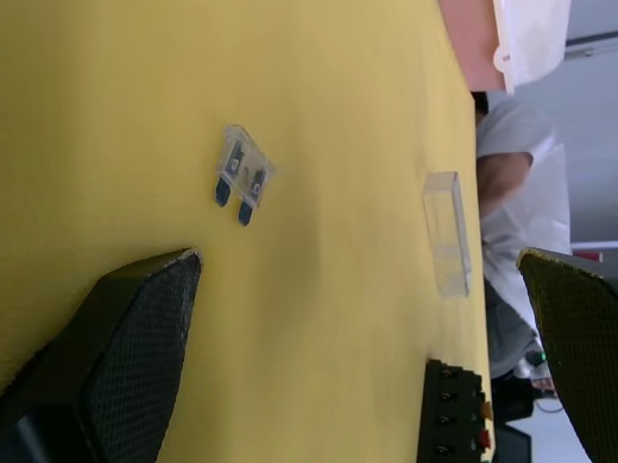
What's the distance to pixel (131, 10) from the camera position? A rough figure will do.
about 4 inches
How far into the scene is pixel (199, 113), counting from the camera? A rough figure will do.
about 4 inches
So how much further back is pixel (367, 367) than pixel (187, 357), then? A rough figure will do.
about 4 inches
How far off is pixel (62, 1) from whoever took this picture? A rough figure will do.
about 3 inches
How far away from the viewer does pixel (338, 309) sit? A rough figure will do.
about 7 inches
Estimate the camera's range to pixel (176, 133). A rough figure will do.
about 4 inches
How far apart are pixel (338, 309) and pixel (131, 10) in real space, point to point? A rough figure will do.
about 4 inches
